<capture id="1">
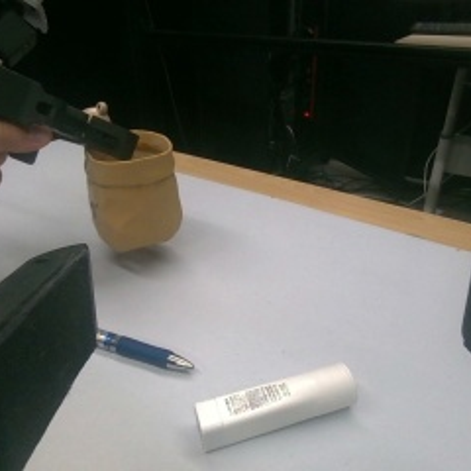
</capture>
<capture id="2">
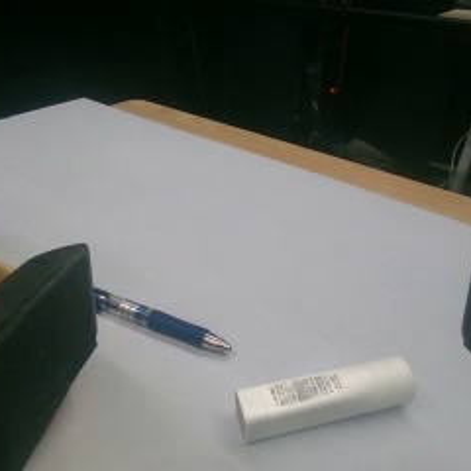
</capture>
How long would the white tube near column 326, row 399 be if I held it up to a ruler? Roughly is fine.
0.09 m
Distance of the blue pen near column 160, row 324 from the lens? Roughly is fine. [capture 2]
0.26 m
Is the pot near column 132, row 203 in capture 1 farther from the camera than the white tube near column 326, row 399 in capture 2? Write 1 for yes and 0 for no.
1
